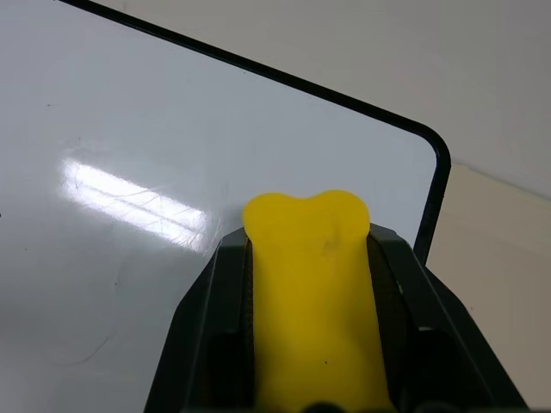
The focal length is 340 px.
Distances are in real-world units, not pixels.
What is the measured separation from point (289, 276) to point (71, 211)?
7.4 centimetres

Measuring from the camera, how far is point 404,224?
0.12 meters

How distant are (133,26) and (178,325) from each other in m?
0.12

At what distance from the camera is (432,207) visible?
12.1 centimetres

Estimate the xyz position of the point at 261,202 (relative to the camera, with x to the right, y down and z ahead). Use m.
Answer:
(-0.003, -0.001, 0.094)

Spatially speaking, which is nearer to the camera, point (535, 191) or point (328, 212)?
point (328, 212)

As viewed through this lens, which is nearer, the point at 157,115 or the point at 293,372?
the point at 293,372

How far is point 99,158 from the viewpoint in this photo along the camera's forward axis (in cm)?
11.3

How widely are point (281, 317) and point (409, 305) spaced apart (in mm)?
30

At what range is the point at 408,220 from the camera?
0.12 m

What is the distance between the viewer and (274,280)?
8.5 centimetres

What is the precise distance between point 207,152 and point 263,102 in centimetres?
2.9

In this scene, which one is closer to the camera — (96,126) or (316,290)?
(316,290)

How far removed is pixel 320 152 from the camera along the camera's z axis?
122mm

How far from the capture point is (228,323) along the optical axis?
0.196 feet

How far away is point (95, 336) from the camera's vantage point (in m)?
0.10

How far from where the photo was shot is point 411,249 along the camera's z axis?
82 mm

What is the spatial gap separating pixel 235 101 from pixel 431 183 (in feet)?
0.26

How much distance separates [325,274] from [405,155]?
0.06m

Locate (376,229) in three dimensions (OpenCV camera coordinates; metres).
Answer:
(0.030, 0.006, 0.095)

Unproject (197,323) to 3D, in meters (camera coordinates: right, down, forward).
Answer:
(-0.013, 0.021, 0.062)
